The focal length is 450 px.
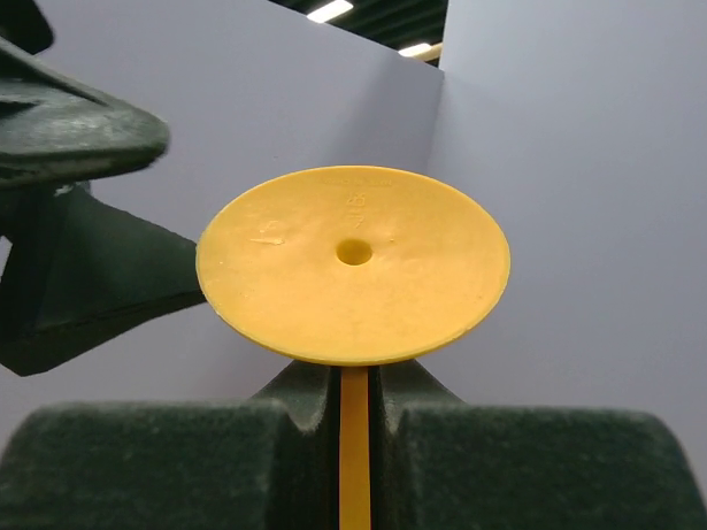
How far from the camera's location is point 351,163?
75.3cm

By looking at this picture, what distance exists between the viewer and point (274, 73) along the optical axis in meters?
0.663

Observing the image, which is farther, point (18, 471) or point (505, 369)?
point (505, 369)

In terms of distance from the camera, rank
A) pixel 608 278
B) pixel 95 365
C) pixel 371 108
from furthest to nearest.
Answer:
pixel 371 108 > pixel 95 365 > pixel 608 278

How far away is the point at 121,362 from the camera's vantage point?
0.606 m

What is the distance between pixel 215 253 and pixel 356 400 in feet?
0.159

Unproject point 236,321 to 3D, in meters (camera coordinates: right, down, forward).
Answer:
(-0.025, 0.012, 0.096)

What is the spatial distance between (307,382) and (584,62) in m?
0.643

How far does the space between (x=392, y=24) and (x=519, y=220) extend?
213.3 centimetres

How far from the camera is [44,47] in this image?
0.692 feet

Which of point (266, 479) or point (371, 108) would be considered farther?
point (371, 108)

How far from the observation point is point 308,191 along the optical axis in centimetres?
12.7

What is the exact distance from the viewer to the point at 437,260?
0.109 m

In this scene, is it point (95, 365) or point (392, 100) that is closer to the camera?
point (95, 365)

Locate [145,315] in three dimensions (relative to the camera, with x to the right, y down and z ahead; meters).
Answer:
(-0.065, 0.016, 0.140)

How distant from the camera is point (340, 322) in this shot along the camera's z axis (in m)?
0.097

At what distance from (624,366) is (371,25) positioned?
7.852ft

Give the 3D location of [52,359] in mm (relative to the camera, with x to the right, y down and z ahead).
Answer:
(-98, 31, 145)

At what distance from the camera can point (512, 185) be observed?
2.185ft

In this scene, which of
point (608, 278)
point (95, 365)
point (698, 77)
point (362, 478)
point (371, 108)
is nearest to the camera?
point (362, 478)

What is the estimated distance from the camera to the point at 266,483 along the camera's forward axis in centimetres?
3.4

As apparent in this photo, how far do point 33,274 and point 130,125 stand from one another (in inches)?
2.97
